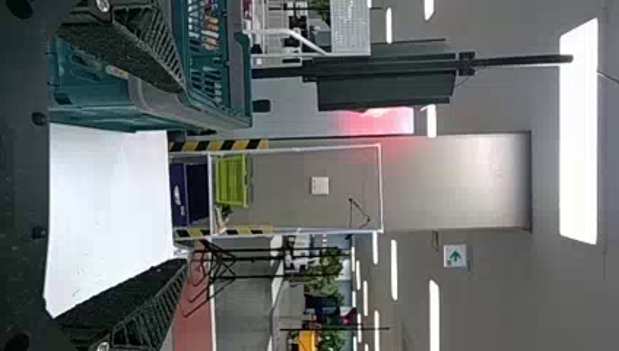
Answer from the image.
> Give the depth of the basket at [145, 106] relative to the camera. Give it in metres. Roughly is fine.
approx. 0.32 m
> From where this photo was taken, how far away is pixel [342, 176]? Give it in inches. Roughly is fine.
approx. 92 in
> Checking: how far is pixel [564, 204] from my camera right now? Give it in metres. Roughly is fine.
approx. 1.94 m
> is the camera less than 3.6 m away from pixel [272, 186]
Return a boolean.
true
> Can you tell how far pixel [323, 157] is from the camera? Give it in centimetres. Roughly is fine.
approx. 234 cm
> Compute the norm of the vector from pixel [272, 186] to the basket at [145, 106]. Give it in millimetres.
approx. 2054 mm
